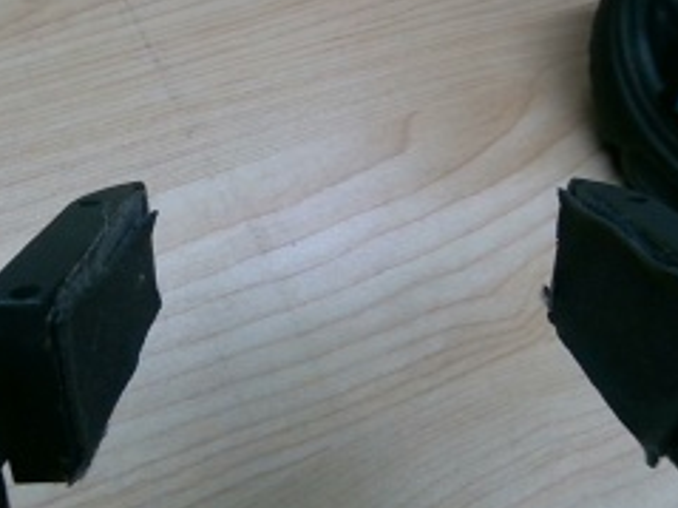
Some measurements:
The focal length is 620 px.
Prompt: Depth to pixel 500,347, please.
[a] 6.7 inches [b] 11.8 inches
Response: [a]

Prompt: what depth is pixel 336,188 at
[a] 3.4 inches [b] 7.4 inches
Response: [b]

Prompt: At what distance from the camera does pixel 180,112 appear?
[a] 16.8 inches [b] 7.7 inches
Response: [b]

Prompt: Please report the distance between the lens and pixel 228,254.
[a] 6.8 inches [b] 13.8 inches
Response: [a]

